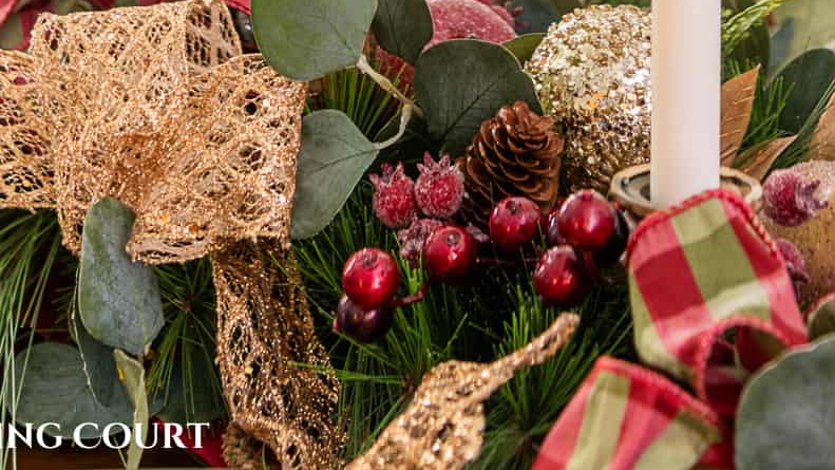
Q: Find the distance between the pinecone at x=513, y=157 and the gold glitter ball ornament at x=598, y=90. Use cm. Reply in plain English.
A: About 4.4 cm apart.
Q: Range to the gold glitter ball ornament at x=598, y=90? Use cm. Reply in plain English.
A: Somewhere near 78.8 cm.
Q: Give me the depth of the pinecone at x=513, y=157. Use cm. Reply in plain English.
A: The depth is 76.7 cm.
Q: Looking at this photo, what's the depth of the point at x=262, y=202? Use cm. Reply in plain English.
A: It's about 75.4 cm away.
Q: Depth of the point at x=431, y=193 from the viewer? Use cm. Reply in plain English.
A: Maybe 76.4 cm.
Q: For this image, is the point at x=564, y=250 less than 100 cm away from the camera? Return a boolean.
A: True
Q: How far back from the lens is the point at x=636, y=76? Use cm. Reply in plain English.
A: Roughly 78.7 cm.
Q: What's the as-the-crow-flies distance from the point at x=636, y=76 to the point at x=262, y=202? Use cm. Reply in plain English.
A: About 14.5 cm, straight-line.
